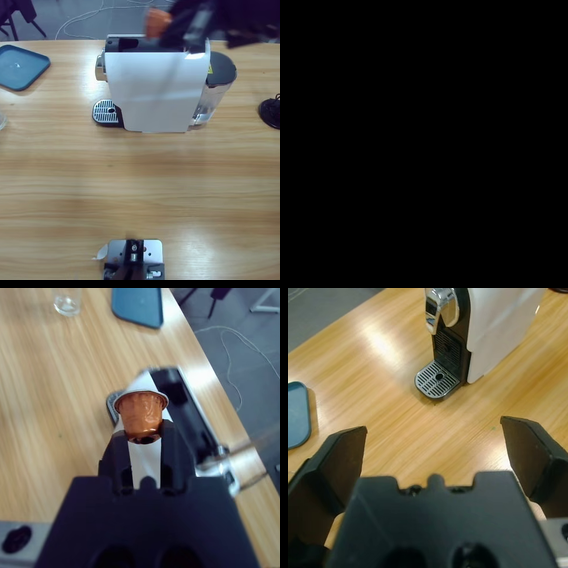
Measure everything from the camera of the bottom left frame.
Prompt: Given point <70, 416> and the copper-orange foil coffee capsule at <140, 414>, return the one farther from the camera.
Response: point <70, 416>

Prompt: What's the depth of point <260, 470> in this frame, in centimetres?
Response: 52.6 centimetres

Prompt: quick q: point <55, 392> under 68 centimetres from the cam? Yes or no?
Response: yes

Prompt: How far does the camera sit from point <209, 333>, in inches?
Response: 75.2 inches

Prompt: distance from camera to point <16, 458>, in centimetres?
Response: 34.4 centimetres

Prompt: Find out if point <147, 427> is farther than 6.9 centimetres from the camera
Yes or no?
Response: yes

